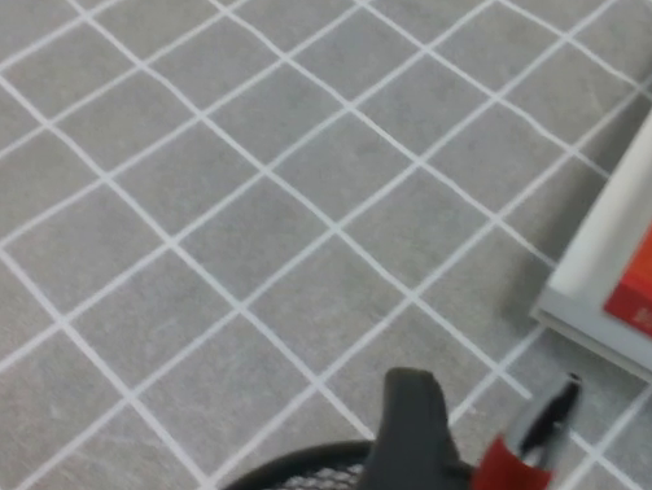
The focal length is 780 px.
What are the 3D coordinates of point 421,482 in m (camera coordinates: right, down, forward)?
(0.010, 0.024, 0.079)

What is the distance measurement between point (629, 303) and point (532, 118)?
4.08 inches

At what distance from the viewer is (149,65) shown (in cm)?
34.0

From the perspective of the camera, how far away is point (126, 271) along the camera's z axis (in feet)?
0.933

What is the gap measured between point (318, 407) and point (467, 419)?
49mm

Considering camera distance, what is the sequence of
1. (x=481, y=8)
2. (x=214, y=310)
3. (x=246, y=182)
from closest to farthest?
1. (x=214, y=310)
2. (x=246, y=182)
3. (x=481, y=8)

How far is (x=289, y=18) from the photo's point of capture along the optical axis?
35.6 centimetres

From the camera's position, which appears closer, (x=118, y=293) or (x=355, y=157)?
(x=118, y=293)

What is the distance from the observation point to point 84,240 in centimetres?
29.2

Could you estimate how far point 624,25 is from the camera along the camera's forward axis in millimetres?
355

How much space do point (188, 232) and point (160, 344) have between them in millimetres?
46

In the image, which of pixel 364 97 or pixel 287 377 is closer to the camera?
pixel 287 377

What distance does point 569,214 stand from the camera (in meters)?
0.300

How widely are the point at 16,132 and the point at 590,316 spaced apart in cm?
23.1

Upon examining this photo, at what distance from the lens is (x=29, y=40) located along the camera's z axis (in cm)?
34.7

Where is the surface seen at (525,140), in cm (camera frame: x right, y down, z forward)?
(8.0, -4.2, 31.9)

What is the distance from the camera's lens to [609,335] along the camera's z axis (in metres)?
0.260

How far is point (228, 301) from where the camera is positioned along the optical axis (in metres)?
0.278

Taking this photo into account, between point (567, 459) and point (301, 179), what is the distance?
0.457 ft

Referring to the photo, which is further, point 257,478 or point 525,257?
point 525,257

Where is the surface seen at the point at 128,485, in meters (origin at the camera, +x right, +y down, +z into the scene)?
(-0.061, 0.075, 0.244)

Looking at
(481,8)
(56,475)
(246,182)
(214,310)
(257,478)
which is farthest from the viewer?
(481,8)
